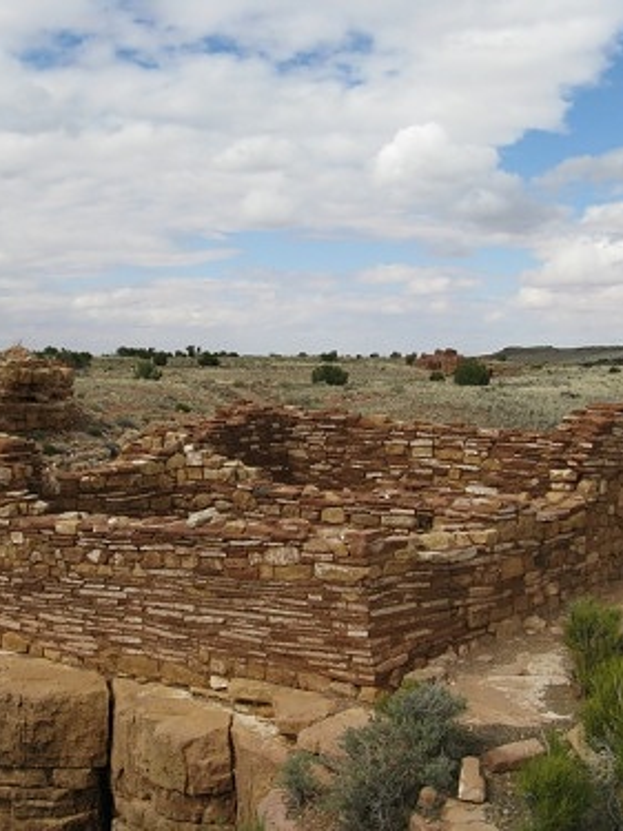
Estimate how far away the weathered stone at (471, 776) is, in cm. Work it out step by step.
Edges: (474, 756), (471, 803)
Real span ≈ 22.5 cm
Span in the image = √((474 - 471)² + (803 - 756)²) = 47 px
Focal length ≈ 990 px
Distance from the camera = focal length × real span / span in the image = 990 × 22.5 / 47 = 473.9 cm
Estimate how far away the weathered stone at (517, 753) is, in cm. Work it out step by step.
Edges: (483, 765), (544, 746)
Real span ≈ 31.7 cm
Span in the image = √((544 - 483)² + (765 - 746)²) = 64 px
Distance from the camera = focal length × real span / span in the image = 990 × 31.7 / 64 = 490.4 cm
